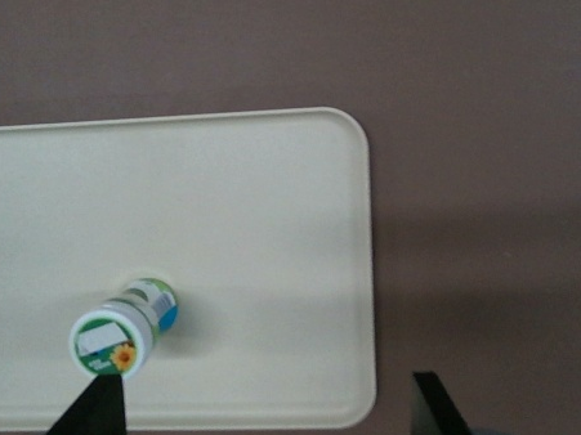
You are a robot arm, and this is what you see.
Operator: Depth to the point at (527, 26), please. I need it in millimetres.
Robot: 361 mm.
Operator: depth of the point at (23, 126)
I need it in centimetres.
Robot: 40.0 cm.
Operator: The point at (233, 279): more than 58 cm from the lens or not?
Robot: Nope.
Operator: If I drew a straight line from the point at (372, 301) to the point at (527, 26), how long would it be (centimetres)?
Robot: 24.2 cm.
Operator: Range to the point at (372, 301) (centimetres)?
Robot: 40.6 cm.
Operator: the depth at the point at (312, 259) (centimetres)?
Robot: 40.3 cm.
